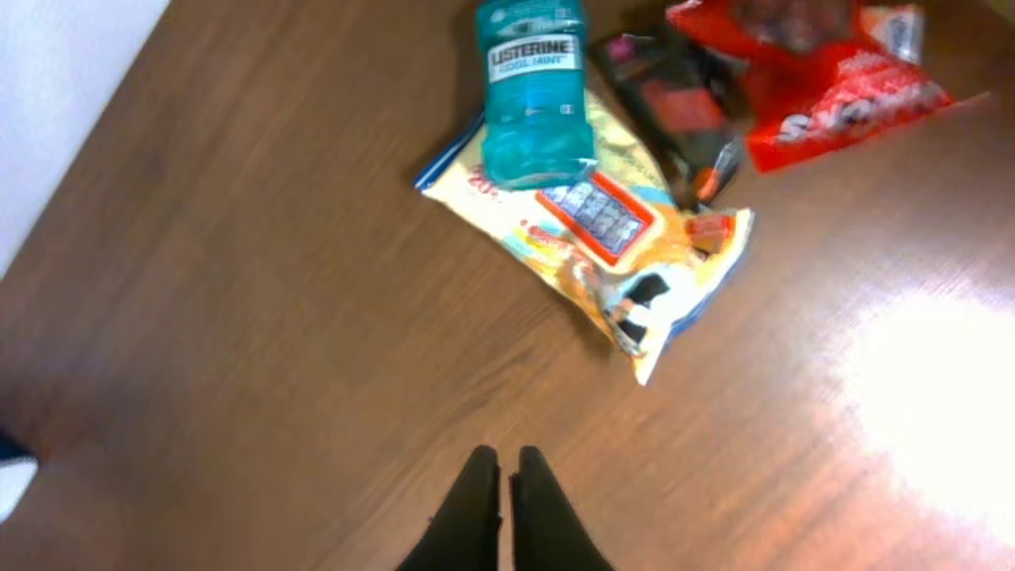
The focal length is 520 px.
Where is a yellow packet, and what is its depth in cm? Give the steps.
Position in the image: (636, 256)
Edges: (538, 273), (646, 150)
Span in pixels = √((646 − 538)² + (273 − 150)²) = 164 px
Real span ≈ 11.3 cm
Depth = focal length × real span / span in pixels = 520 × 11.3 / 164 = 35.8 cm
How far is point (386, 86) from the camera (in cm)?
41.3
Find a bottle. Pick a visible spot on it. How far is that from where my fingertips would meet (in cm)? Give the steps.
Where the fingertips would meet: pixel (501, 472), depth ≈ 9.5 cm
Bottle: pixel (536, 145), depth ≈ 33.2 cm
Ahead = object depth − fingertip depth = 33.2 − 9.5 = 23.7 cm
Right of the fingertips ≈ 2.2 cm
Down from the fingertips ≈ -12.4 cm
Distance = √(ahead² + right² + down²) = √(23.7² + 2.2² + (-12.4)²) = 26.8 cm
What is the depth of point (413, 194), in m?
0.414
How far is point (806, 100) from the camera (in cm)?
28.6
